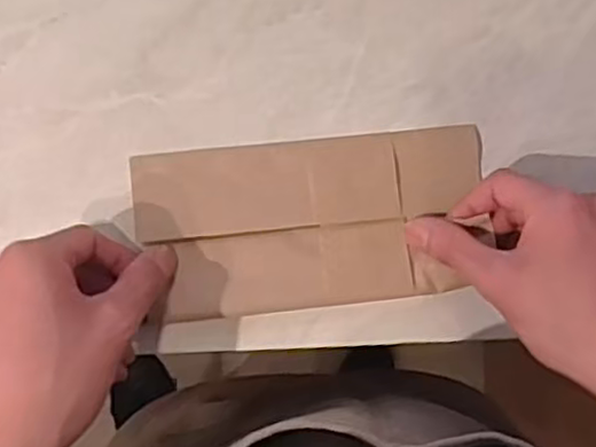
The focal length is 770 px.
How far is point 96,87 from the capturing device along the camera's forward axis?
440mm

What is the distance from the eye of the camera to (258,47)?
17.82 inches

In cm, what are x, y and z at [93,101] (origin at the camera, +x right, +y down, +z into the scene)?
(-11.5, -6.8, 43.9)

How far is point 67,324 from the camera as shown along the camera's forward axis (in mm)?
350

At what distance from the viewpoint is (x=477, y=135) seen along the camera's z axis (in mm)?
459

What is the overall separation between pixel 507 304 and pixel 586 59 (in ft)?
0.570

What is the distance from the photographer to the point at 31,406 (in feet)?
1.087

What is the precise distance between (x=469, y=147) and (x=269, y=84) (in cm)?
12.4

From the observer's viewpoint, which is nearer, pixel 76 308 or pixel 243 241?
pixel 76 308

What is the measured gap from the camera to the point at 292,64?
0.454m

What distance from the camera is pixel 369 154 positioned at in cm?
44.7

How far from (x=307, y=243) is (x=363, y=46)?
12.3 centimetres

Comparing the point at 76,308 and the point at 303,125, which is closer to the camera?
the point at 76,308

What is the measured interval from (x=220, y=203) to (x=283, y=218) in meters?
0.036

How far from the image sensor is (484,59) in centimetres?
46.4

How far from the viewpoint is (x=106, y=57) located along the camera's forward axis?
0.443 m

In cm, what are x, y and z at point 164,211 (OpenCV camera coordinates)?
(-7.4, -0.7, 43.3)

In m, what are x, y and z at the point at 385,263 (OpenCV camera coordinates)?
(0.051, 0.023, 0.444)

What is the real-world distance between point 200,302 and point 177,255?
0.029 m

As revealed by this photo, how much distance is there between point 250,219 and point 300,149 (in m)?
0.049
